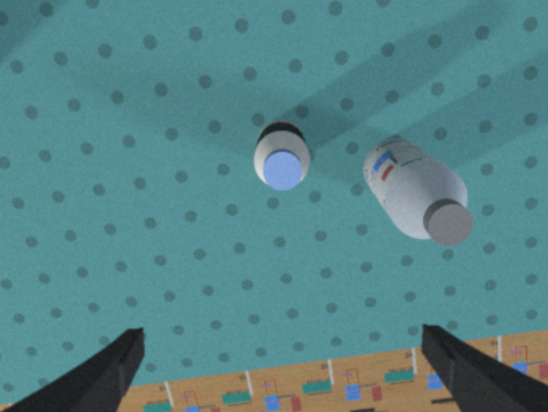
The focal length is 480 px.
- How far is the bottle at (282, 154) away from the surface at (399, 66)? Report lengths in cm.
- I'd say 17.2 cm.
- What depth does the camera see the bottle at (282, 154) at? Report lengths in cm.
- The depth is 36.1 cm.
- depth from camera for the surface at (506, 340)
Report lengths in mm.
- Roughly 1483 mm from the viewpoint.
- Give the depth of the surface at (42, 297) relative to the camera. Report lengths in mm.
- Depth: 530 mm.
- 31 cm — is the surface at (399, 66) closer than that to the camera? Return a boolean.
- False
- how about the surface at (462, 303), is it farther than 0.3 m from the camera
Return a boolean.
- True
